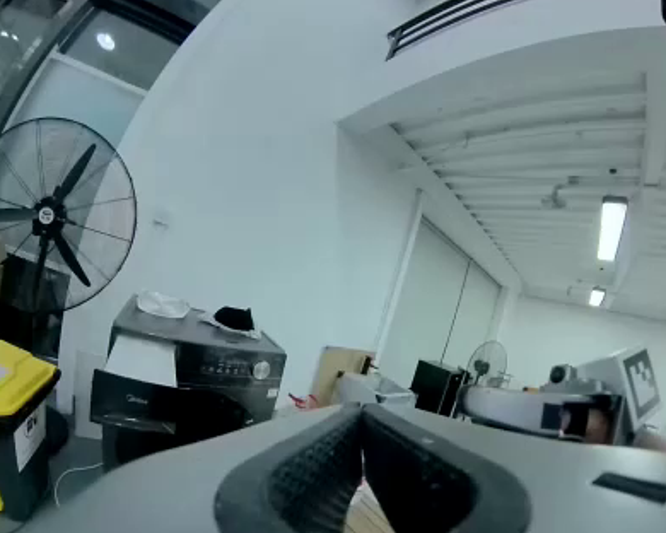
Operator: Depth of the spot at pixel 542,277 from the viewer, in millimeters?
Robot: Close to 3723 mm.
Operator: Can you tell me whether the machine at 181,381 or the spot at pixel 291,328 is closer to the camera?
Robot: The machine at 181,381 is nearer the lens.
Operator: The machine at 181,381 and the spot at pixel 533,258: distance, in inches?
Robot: Roughly 172.5 in.
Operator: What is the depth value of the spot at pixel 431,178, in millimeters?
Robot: Around 2442 mm.
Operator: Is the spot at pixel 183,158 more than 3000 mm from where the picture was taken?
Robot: nope
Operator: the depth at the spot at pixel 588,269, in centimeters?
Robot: About 265.3 cm from the camera.
